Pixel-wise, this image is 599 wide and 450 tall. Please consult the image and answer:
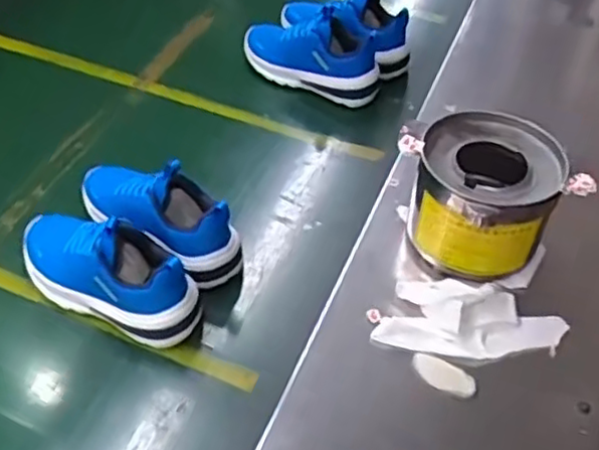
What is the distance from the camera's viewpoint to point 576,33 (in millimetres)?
1254

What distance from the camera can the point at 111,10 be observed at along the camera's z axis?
1312 millimetres

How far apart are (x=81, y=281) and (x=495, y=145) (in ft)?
1.404

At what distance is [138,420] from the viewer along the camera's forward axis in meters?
0.612

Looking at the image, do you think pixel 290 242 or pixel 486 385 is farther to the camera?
pixel 290 242

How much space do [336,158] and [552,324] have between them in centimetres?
32.6

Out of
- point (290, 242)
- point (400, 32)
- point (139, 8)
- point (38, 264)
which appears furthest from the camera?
point (139, 8)

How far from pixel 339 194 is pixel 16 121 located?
507 mm

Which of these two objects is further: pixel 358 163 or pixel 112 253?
pixel 358 163

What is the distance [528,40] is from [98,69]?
2.397ft

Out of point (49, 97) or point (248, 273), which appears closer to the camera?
point (248, 273)

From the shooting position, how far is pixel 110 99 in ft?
3.088

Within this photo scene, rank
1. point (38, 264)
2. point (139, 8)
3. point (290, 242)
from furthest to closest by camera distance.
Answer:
1. point (139, 8)
2. point (290, 242)
3. point (38, 264)

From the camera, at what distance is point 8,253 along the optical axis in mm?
734

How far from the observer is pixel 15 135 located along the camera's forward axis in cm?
101.1

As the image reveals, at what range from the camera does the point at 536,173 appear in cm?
65.5

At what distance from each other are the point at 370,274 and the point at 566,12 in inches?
30.64

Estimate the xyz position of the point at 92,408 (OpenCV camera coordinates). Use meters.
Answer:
(-0.187, 0.165, 0.629)

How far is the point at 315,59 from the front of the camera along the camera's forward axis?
35.16 inches

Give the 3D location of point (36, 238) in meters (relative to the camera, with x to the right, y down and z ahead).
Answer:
(-0.265, 0.013, 0.700)

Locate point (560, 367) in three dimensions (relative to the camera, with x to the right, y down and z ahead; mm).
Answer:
(244, 133, 644)

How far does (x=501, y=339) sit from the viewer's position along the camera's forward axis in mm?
649

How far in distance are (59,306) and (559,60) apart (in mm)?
1000
